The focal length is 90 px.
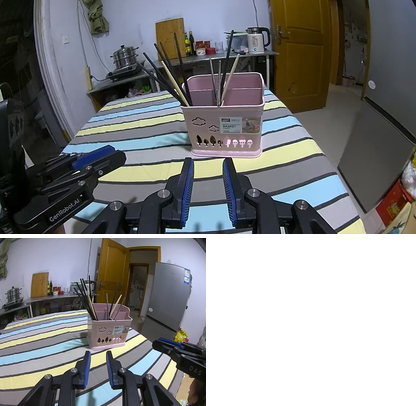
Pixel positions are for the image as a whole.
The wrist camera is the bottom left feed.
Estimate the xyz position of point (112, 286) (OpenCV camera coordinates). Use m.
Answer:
(0.195, -0.766, 1.766)

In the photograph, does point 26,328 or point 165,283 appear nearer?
point 26,328

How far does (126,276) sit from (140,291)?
1.869 m

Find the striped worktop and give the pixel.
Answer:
(35, 344)

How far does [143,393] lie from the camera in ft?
0.155

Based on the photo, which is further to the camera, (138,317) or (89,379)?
(138,317)

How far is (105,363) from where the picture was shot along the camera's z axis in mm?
248

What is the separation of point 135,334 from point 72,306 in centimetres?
146.0

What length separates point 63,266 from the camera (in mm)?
1325

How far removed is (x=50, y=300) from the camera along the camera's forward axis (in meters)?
1.339

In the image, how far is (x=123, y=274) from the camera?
1.850 m

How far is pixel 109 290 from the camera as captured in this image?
1767mm

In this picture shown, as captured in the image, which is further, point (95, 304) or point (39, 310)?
point (39, 310)

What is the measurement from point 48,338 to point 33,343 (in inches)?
2.84

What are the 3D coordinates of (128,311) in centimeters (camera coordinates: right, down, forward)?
(10.1, -4.3, 33.4)

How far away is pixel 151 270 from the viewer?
234.4 cm

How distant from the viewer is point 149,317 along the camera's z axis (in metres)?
1.116

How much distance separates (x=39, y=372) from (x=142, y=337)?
468 millimetres

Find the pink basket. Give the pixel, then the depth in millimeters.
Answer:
(107,335), 290 millimeters
